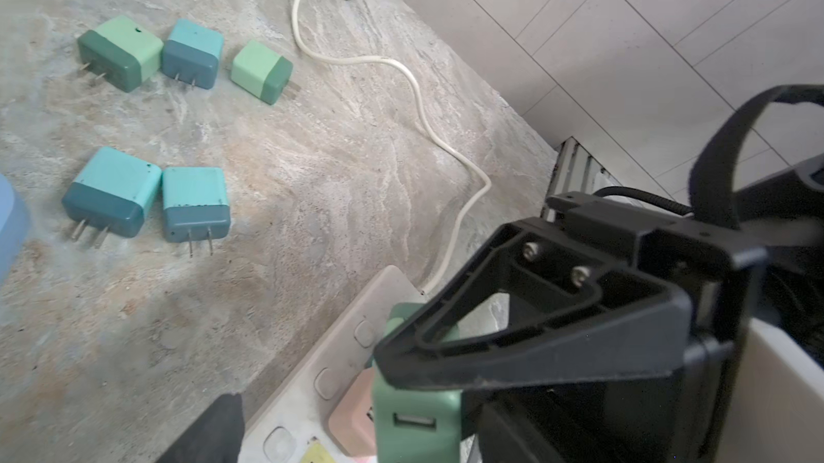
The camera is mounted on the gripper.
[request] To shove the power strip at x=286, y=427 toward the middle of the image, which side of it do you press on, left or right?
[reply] left
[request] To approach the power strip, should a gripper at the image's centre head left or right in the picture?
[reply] left
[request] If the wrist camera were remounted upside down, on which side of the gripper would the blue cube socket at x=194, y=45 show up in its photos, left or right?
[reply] right
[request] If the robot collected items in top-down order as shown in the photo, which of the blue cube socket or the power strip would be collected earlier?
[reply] the blue cube socket
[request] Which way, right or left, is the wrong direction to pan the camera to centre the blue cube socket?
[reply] right
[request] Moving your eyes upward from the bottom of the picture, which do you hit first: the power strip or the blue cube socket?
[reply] the power strip
